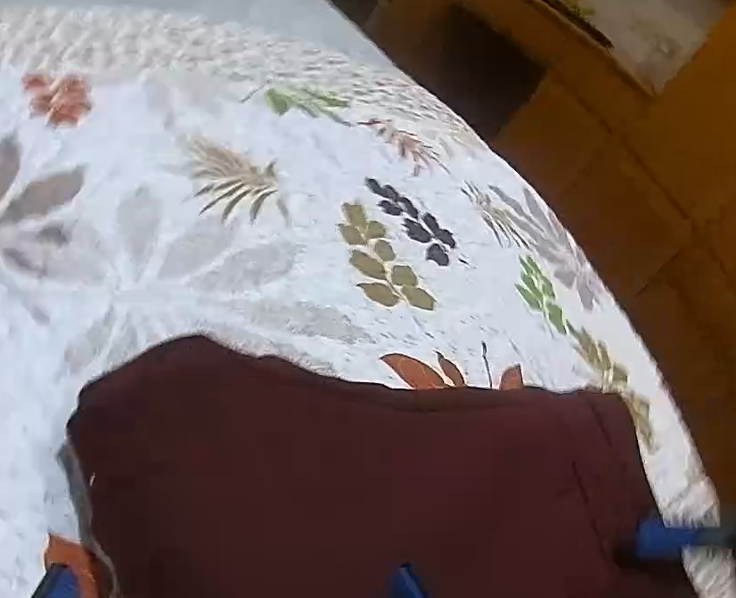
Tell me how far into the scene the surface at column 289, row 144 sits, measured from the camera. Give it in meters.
0.428 m.
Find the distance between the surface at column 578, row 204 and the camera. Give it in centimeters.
159.4 cm.
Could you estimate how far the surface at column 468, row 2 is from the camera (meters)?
1.861 m.
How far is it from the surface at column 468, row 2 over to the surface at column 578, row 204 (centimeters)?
88.8 cm.
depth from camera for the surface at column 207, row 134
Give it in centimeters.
38.3 cm.
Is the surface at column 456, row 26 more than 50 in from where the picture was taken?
Yes.
